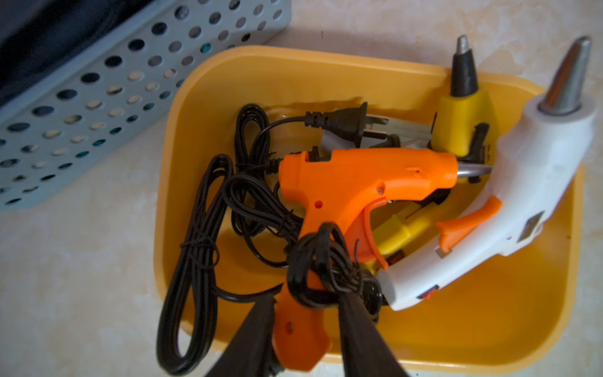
<question>is the surface at [482, 247] nearer to camera compared to the surface at [464, 31]
Reply YES or NO.</question>
<answer>YES.</answer>
<question>How far would I have to move to get from the surface at [482, 247] to the surface at [62, 292] in a straight line? (in millimetres)</question>
<answer>Roughly 318 millimeters.</answer>
<question>whats closer to the camera the surface at [111, 116] or the surface at [62, 292]</question>
<answer>The surface at [111, 116].</answer>
<question>How much distance lies between the surface at [545, 180] and the surface at [111, 116], point to point? (in millimetres)</question>
<answer>Roughly 247 millimeters.</answer>
